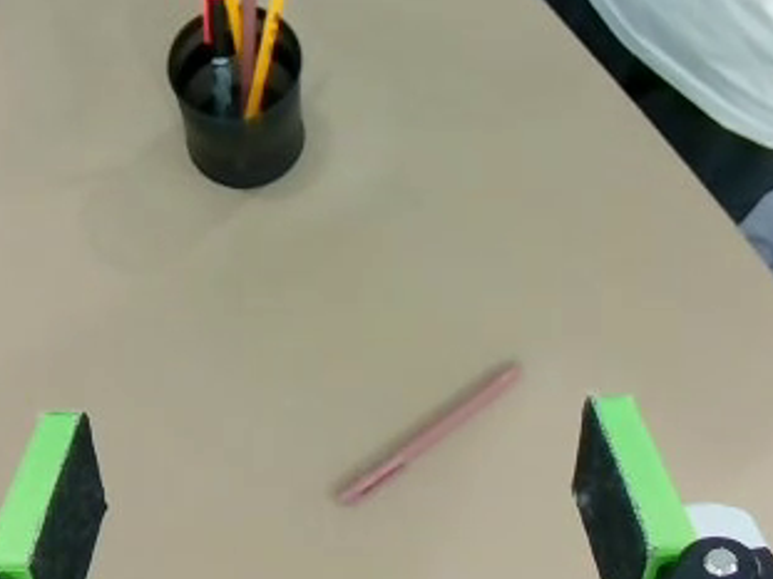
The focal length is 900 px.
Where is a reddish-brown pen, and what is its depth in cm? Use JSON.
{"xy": [426, 436], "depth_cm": 53.3}
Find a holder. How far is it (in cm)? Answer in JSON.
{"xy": [239, 103], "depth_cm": 58.6}
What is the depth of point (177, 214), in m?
0.60
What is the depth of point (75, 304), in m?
0.57
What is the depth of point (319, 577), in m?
0.50
